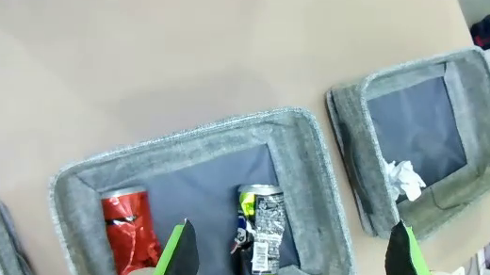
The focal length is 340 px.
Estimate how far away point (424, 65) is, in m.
0.47
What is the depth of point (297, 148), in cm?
41.7
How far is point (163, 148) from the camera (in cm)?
37.2
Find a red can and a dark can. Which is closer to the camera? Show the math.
Red can: at (129, 223), depth ≈ 32.4 cm
Dark can: at (263, 215), depth ≈ 37.5 cm
Depths: 32.4 < 37.5
Closer: red can
